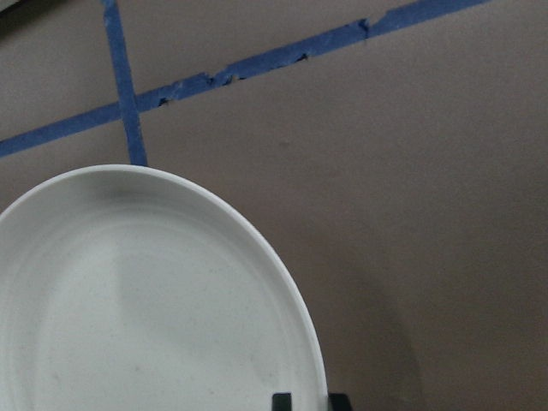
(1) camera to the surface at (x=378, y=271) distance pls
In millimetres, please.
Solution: 178 millimetres.
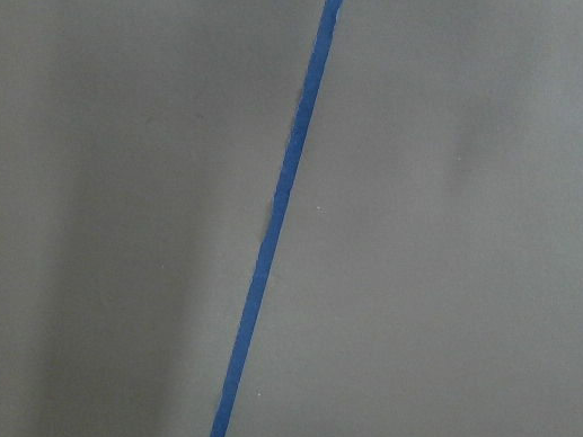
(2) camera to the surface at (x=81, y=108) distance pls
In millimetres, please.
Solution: 328 millimetres.
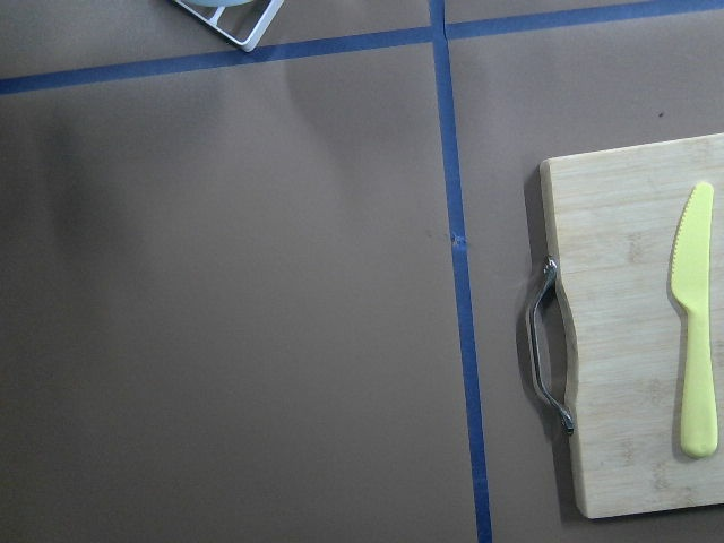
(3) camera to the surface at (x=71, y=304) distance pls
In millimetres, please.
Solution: 360 millimetres.
